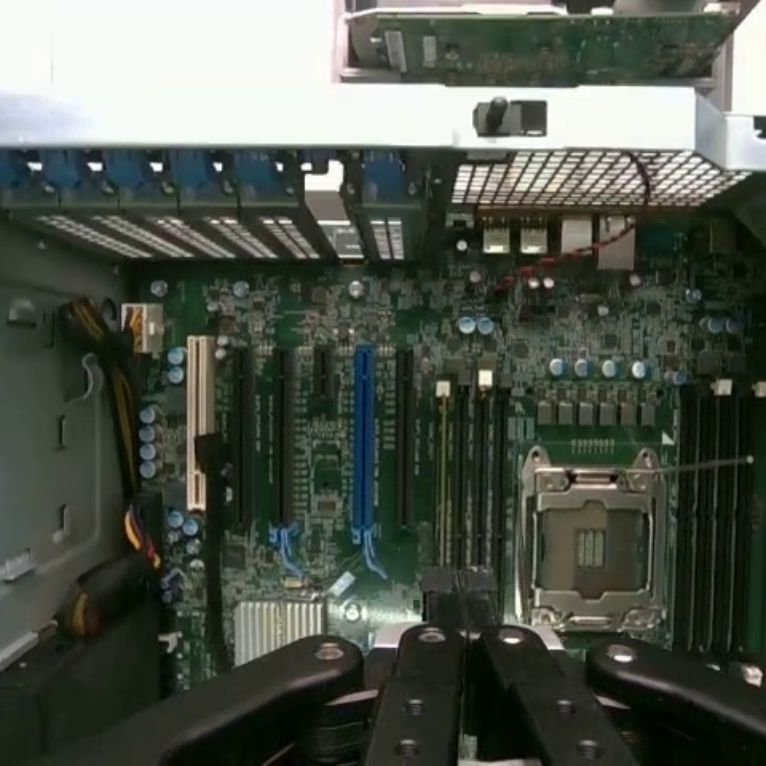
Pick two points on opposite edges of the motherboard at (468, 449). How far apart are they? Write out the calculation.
Real size ≈ 31.2 cm
Opposite edges: (141, 472), (757, 429)
Apparent size = √((757 - 141)² + (472 - 429)²) = 617 px
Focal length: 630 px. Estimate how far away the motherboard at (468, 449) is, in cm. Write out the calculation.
Depth = focal length · real size / apparent size = 630 · 31.2 / 617 = 31.9 cm
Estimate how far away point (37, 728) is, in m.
0.207
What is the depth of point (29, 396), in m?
0.242
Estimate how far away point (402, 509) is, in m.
0.316
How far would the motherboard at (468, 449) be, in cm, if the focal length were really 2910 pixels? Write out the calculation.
Depth = focal length · real size / apparent size = 2910 · 31.2 / 617 = 147.2 cm
